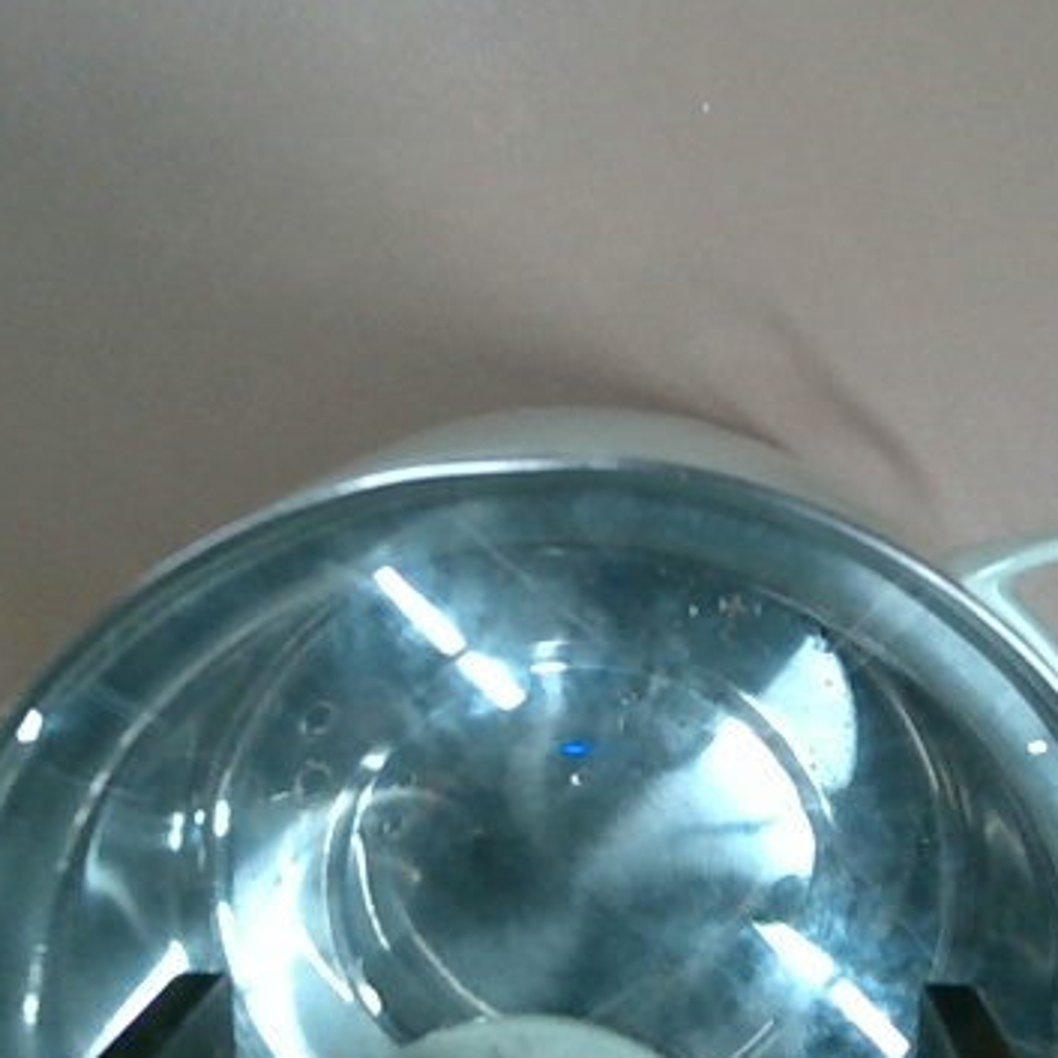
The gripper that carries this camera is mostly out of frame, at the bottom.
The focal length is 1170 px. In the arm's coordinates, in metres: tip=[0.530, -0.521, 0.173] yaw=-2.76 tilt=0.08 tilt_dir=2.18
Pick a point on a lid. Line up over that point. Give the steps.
Lid: at (636, 750)
Going straight down, the gripper lands at: (594, 843)
Gap right in the image: about 0.009 m
Gap up in the image: about 0.020 m
Image right, in the arm's axes = (cos(yaw), sin(yaw)) = (cos(-2.76), sin(-2.76)) = (-0.928, -0.372)
Image up, in the arm's axes = (-sin(yaw), cos(yaw)) = (0.372, -0.928)
Move = gap right * image right + gap up * image up = 0.009 * (-0.928, -0.372) + 0.020 * (0.372, -0.928) = (-0.001, -0.022) m
Target = tip + move = (0.530, -0.521) + (-0.001, -0.022) = (0.529, -0.543) m
Distance to move = sqrt((-0.001)^2 + (-0.022)^2) = 0.022 m
Lined up to begin with (within 0.02 m)? 0.022 >= 0.02, so no
